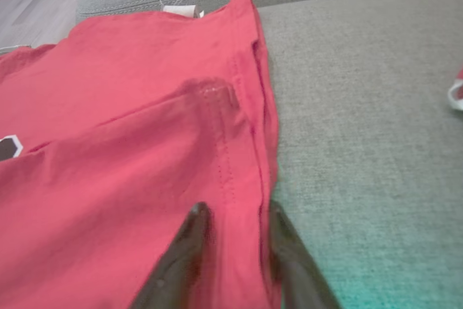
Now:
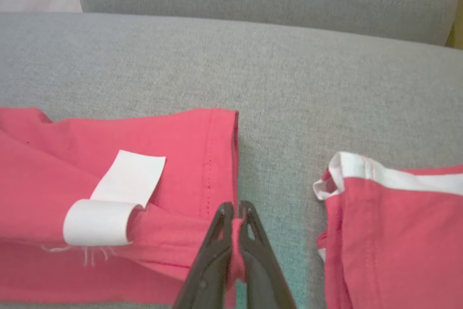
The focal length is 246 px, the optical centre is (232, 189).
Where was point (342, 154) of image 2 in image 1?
out of view
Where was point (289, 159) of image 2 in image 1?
[393, 84]
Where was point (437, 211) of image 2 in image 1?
out of view
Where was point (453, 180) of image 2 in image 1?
out of view
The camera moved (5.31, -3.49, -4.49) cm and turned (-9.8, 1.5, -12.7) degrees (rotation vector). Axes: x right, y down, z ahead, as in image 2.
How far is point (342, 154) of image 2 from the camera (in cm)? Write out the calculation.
Same point in image 1: out of view, so can't triangulate
Estimated depth ≈ 12.0 cm
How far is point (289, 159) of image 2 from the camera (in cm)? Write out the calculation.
Same point in image 1: (393, 84)
Lens distortion: small
With the camera's turn undone = (393, 84) rotated by (9.8, -1.5, 12.7) degrees = (421, 74)
Shift in x = 421 − 289 = 132 px
Pixels from centre = 421 − 232 = 189 px
Depth = (focal length × move right − pixels from centre × move ahead) / shift = (246 × 5.31 − 189 × (-4.49)) / 132 = (1306.26 − (-848.61)) / 132 = 2154.87 / 132 = 16.3 cm
